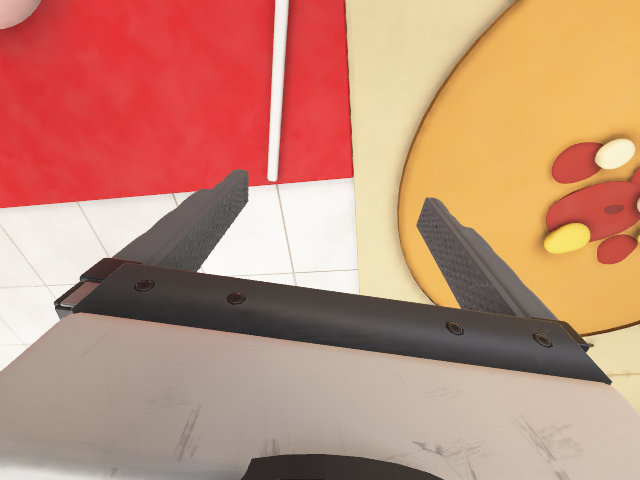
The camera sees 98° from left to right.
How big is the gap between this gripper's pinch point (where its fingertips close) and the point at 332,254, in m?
0.254

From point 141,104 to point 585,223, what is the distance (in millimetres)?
595

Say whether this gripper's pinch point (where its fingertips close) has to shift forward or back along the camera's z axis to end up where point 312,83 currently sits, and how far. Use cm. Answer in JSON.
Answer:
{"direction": "forward", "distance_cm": 12.0}

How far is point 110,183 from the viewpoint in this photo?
404 millimetres

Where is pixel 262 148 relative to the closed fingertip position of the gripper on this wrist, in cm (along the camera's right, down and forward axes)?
(-8.7, -9.1, 16.1)

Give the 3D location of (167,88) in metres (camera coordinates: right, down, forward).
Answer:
(-0.186, -0.184, 0.337)

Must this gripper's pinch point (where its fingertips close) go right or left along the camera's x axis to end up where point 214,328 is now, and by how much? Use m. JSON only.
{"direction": "left", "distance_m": 0.036}

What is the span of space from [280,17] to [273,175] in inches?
6.66

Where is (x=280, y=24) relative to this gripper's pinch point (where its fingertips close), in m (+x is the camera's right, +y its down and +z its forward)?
(-0.053, -0.196, 0.086)

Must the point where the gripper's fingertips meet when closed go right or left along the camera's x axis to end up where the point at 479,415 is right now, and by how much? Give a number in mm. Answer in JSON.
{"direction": "right", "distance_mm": 20}

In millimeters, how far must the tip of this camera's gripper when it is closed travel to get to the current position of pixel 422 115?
212

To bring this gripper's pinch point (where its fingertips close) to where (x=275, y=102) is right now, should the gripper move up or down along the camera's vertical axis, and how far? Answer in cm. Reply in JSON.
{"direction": "up", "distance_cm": 13.3}

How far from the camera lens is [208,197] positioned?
0.148 m

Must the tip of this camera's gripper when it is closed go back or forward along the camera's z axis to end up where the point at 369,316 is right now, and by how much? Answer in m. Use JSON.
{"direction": "back", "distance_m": 0.132}

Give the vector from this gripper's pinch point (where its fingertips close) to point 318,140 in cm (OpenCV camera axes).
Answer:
(-1.3, -9.8, 15.1)

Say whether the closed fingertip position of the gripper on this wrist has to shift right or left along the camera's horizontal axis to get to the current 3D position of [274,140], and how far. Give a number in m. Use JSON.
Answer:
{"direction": "left", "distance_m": 0.069}

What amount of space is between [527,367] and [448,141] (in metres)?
0.327

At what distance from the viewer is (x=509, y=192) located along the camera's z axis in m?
0.361

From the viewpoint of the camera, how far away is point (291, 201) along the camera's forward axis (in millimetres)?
411

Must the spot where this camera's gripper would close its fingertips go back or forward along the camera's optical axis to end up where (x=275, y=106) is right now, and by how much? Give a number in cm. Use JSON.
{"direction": "forward", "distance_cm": 12.5}
